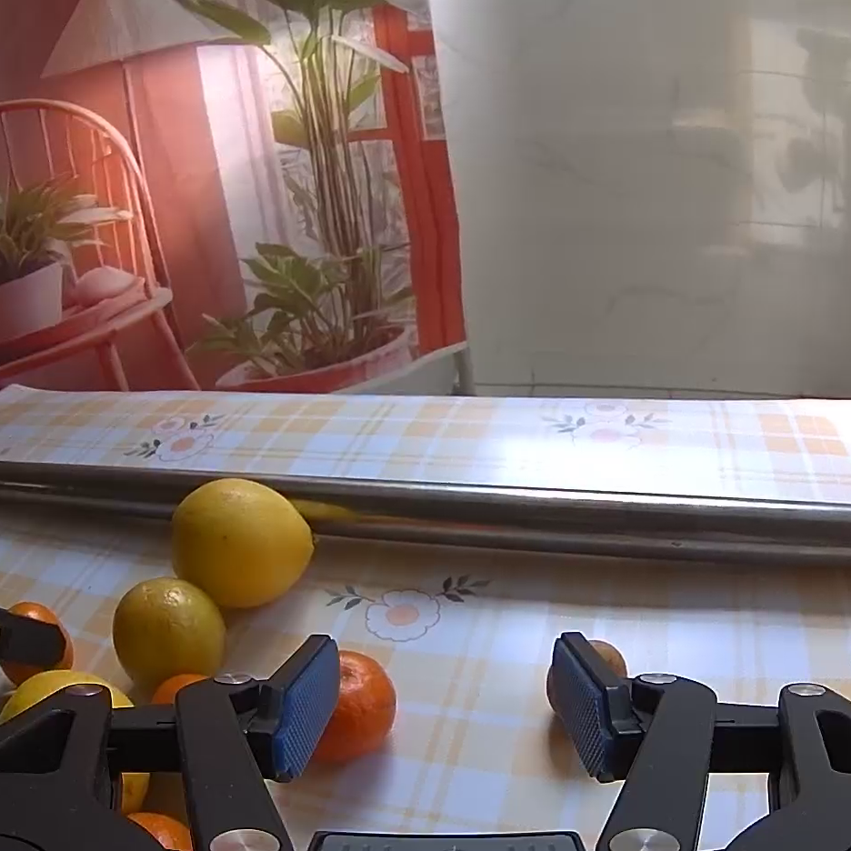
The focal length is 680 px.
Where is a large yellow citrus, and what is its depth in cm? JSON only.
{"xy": [242, 540], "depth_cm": 26.0}
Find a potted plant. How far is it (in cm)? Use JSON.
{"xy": [5, 261], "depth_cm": 75.3}
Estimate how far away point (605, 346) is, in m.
1.370
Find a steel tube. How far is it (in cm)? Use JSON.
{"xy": [343, 506], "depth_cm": 30.8}
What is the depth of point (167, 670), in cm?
23.1
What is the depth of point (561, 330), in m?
1.369
